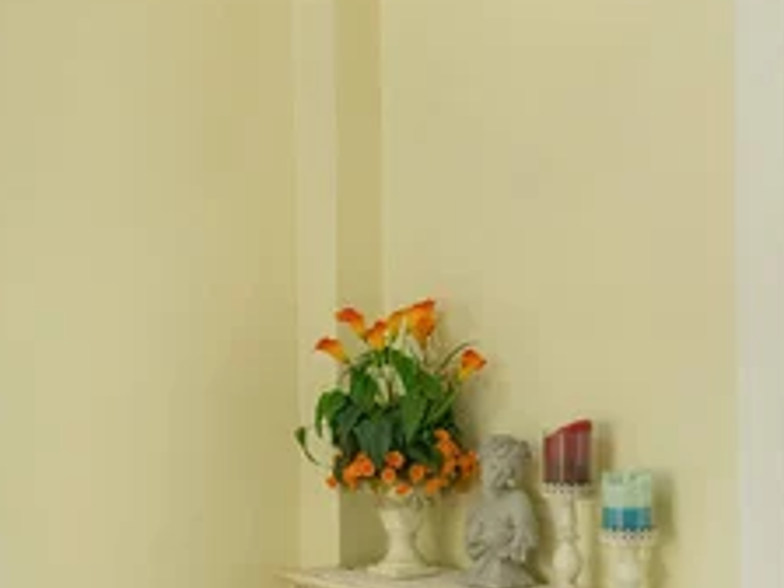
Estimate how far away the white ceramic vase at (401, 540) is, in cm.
280.1
